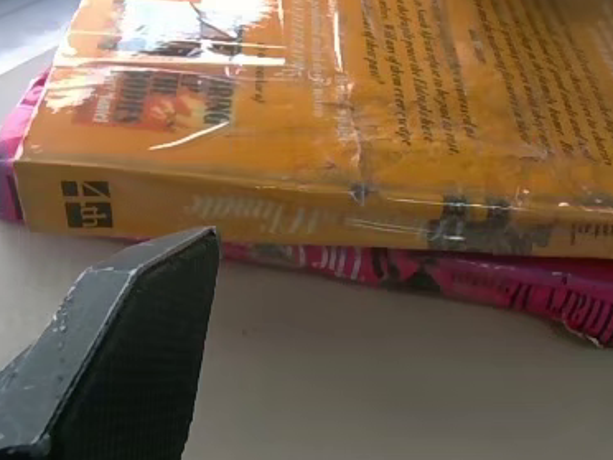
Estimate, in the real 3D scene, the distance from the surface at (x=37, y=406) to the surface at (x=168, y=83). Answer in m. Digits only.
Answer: 0.156
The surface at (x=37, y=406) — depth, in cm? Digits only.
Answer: 6.3
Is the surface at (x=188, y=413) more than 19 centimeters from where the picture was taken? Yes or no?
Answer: no
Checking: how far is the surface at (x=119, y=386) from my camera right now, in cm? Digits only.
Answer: 7.0
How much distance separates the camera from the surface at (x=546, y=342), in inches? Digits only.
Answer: 8.1
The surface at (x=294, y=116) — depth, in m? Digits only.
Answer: 0.200
